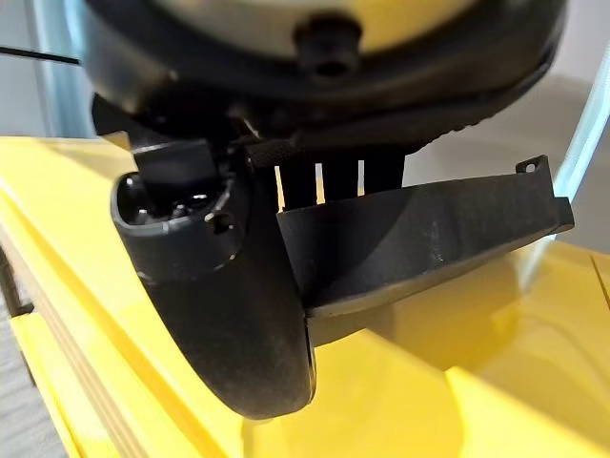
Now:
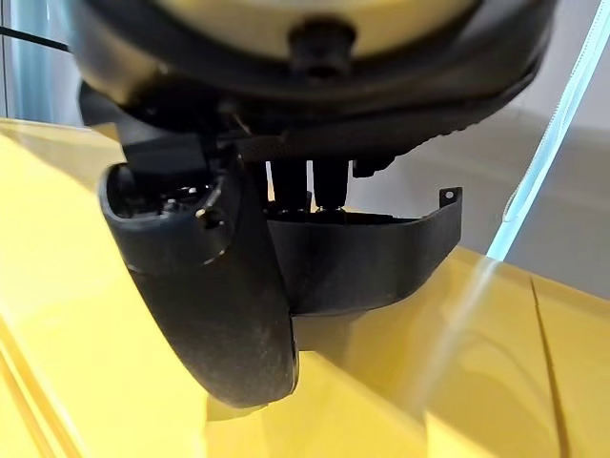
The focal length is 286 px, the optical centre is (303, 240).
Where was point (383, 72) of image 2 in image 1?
on the gripper
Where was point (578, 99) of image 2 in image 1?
out of view
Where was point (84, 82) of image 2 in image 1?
on the gripper
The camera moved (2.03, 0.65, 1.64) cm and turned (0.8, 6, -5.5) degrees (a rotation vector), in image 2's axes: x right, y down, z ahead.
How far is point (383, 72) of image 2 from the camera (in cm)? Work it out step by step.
In image 1: it moves with the camera, so can't triangulate
Depth ≈ 5.2 cm
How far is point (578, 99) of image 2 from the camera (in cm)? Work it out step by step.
In image 1: out of view, so can't triangulate
Depth ≈ 57.1 cm
